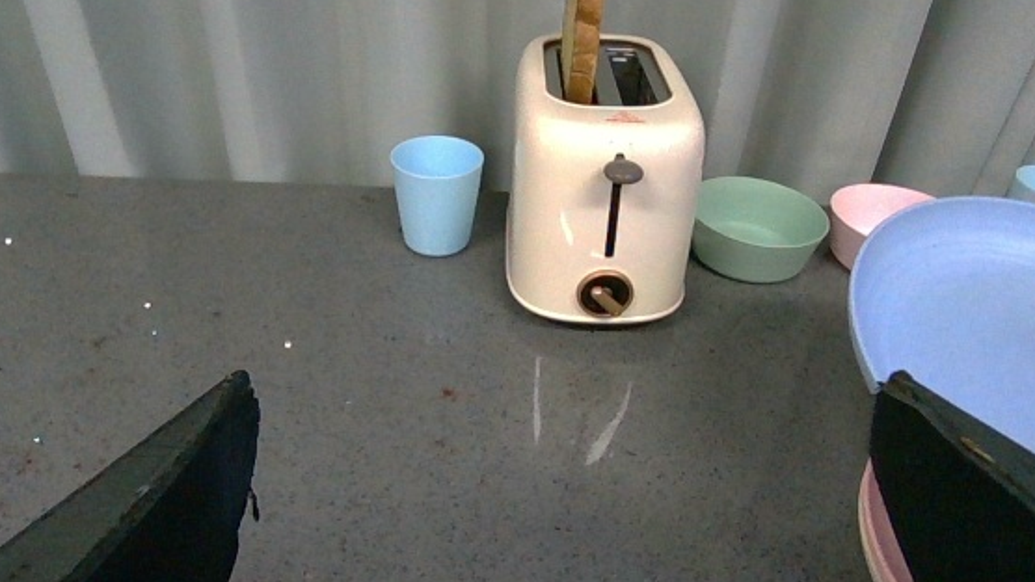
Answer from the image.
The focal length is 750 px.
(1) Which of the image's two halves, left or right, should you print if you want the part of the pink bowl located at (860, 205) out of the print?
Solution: left
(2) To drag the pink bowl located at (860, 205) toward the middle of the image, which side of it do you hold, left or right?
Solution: left
